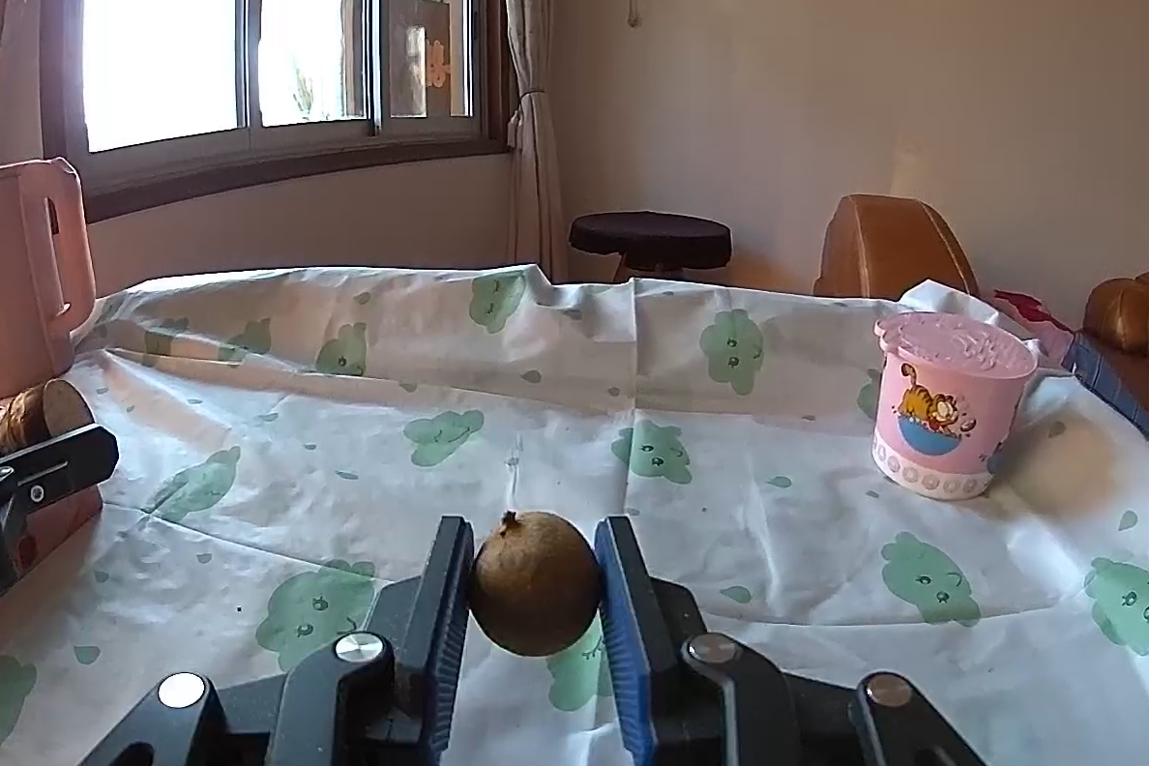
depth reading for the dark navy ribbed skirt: not in frame
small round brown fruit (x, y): (534, 582)
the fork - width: no fork in view
